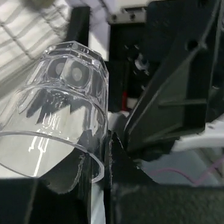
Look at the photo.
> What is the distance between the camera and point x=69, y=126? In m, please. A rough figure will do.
Depth: 0.11 m.
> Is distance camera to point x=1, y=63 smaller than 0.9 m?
yes
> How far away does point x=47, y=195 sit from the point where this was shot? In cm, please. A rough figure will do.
It's 4 cm away.
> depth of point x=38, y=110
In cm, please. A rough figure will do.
Point x=38, y=110 sits about 11 cm away.
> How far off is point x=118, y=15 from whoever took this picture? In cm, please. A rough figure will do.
Somewhere near 22 cm.
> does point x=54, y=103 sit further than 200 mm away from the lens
no
